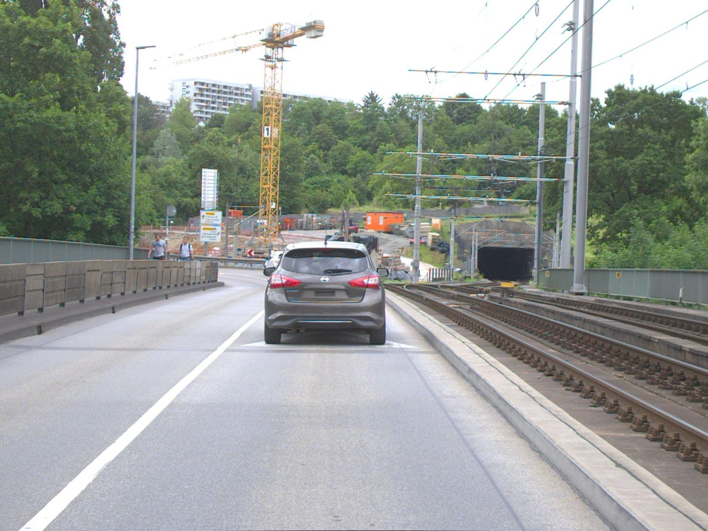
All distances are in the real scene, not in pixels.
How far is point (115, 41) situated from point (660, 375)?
185 ft

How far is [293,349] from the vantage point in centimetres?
2082

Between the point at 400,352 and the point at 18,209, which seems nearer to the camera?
the point at 400,352

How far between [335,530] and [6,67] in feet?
162

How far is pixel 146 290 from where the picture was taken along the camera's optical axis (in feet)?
121

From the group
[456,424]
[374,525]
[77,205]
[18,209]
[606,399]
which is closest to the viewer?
[374,525]

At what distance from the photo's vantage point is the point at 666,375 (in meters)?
17.7

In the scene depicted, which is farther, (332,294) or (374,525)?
(332,294)

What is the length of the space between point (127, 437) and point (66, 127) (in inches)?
1706

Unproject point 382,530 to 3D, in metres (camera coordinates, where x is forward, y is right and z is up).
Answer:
(8.05, 0.15, -1.40)

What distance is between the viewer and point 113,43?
70.8 m

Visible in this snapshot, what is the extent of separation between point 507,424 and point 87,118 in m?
43.2

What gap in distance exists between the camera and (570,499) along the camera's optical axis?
29.5 ft

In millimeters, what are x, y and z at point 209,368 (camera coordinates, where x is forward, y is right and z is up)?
(17512, -1667, -1180)

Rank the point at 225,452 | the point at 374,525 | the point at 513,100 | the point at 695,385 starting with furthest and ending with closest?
1. the point at 513,100
2. the point at 695,385
3. the point at 225,452
4. the point at 374,525

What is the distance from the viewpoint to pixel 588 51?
66.1m

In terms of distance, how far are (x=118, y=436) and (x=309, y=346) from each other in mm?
9685

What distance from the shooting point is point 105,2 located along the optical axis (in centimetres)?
7049

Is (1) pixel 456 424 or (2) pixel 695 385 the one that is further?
(2) pixel 695 385

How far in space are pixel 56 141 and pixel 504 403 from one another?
42410 millimetres

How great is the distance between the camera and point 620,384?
17.1 m

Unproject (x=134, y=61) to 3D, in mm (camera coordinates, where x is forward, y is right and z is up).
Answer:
(74358, -10760, 9929)

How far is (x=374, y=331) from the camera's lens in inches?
859
